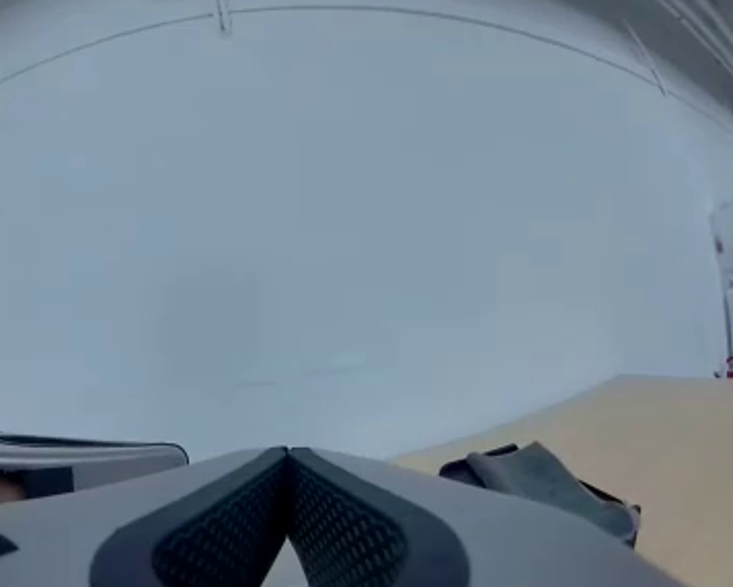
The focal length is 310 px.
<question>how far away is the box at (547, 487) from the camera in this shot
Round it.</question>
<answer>33 cm</answer>
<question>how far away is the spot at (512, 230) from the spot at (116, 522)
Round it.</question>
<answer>98 cm</answer>
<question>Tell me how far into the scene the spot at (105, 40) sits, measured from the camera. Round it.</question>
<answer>60 cm</answer>
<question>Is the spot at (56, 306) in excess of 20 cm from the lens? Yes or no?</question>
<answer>yes</answer>
